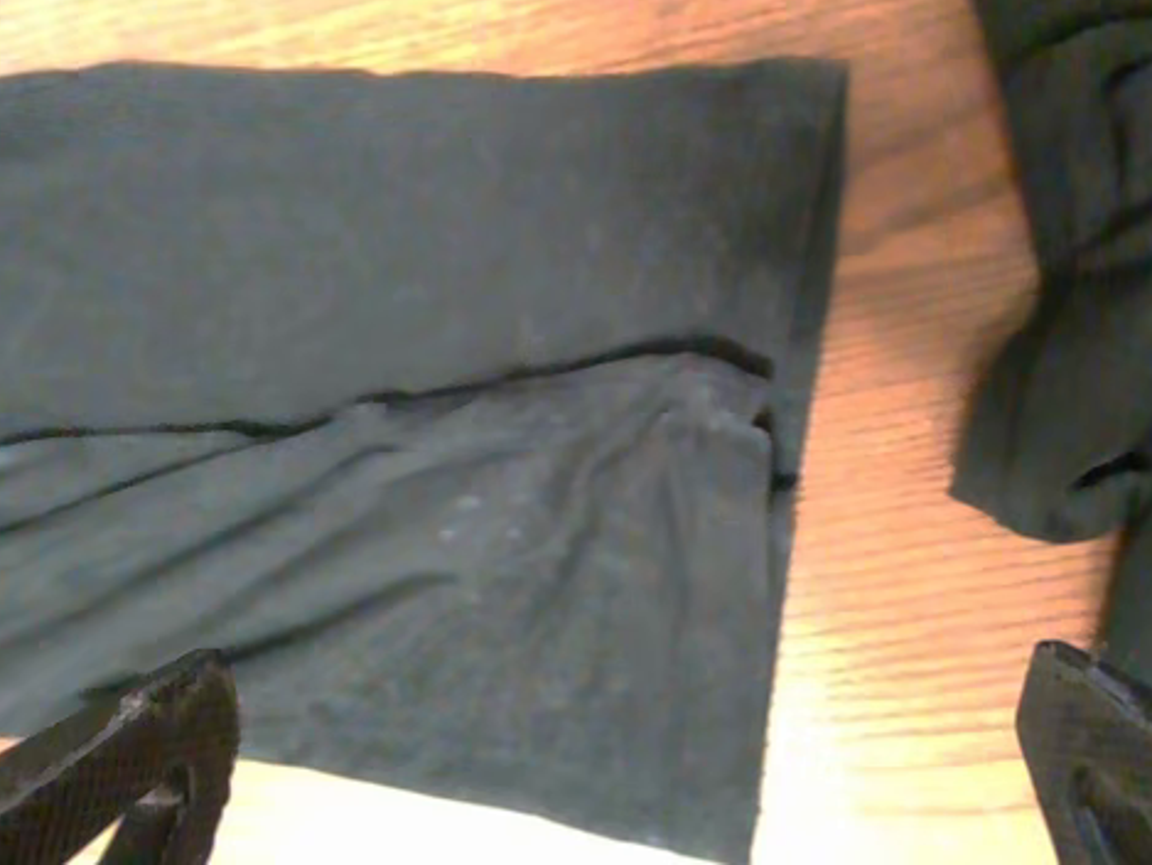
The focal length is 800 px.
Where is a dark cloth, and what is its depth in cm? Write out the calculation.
Location: (330, 350)
Opposite edges: (308, 766), (343, 72)
Size in pixels = sqrt((343 - 308)^2 + (766 - 72)^2) = 695 px
Actual size: about 24.5 cm
Depth = focal length * actual size / size in pixels = 800 * 24.5 / 695 = 28.2 cm
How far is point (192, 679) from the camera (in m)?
0.088
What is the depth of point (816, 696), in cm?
24.2
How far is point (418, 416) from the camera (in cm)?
27.2
